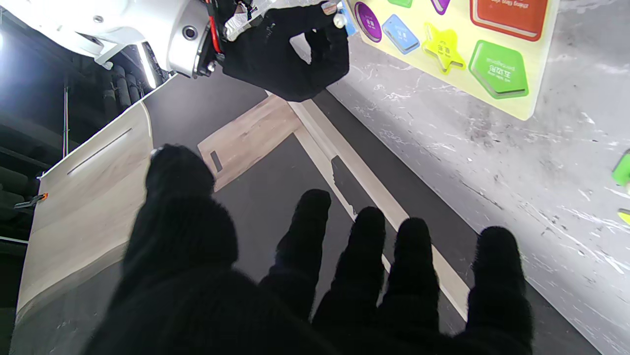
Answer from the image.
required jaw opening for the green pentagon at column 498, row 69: 4.4cm
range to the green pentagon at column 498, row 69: 19.4cm
